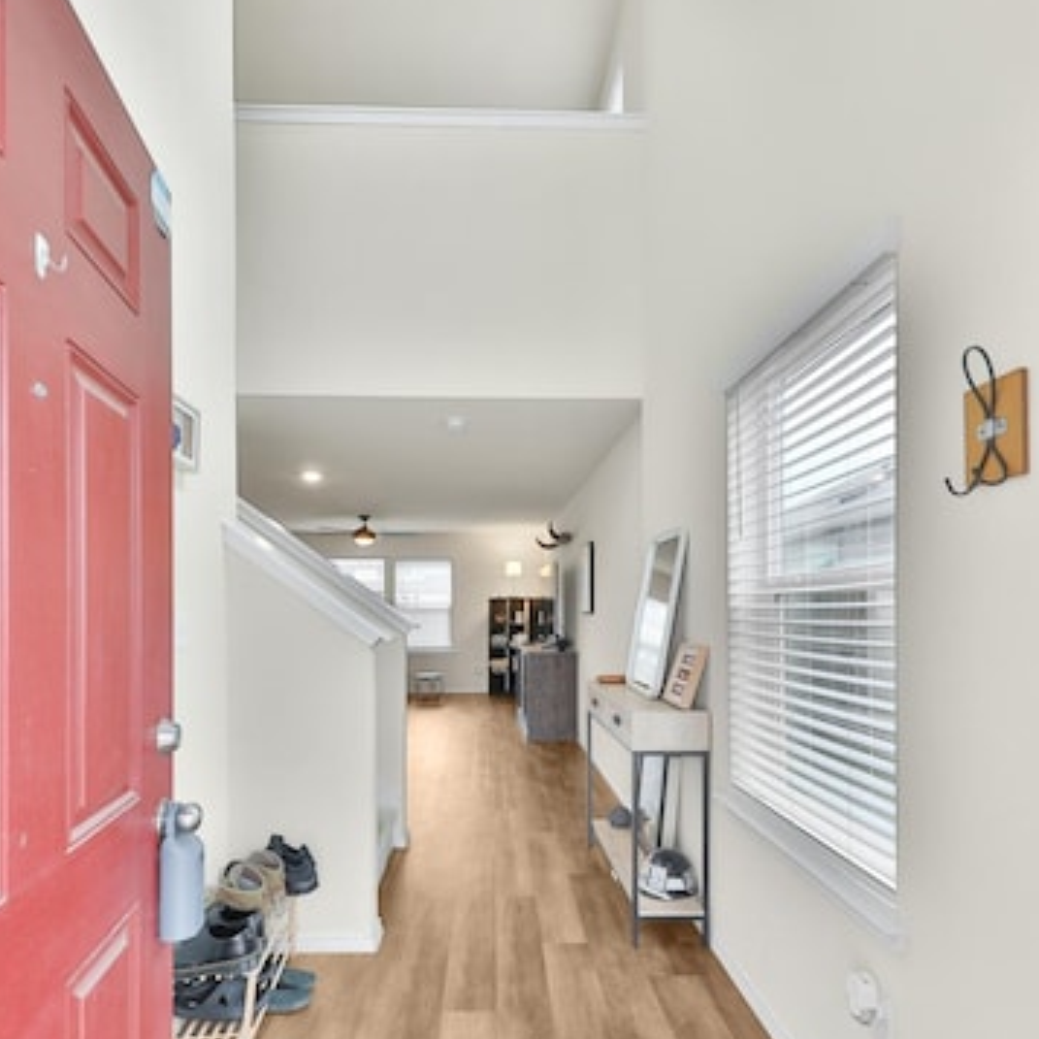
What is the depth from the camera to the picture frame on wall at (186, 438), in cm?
224.2
